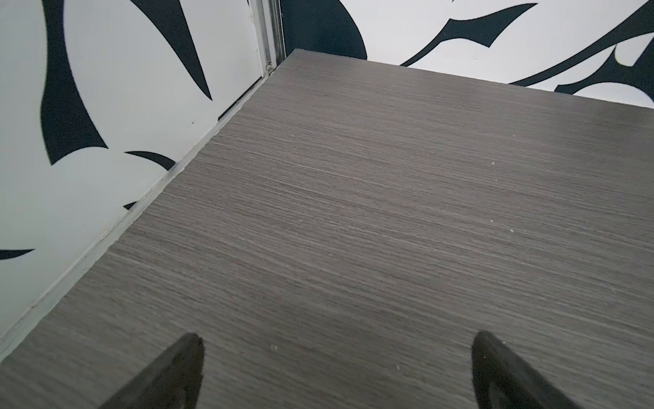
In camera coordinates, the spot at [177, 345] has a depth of 3in.
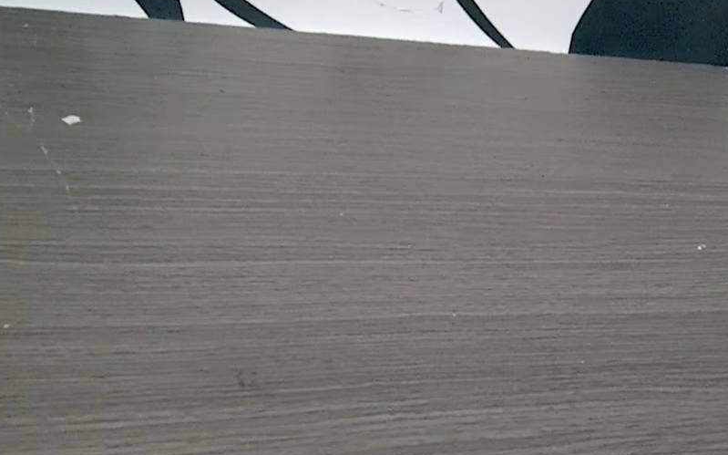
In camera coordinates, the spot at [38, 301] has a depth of 10in.
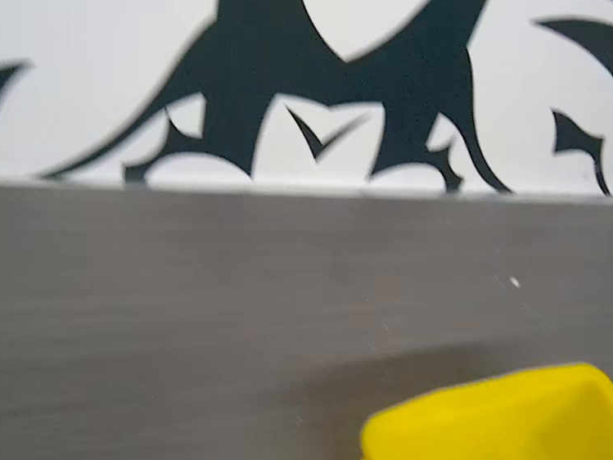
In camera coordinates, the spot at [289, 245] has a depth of 20in.
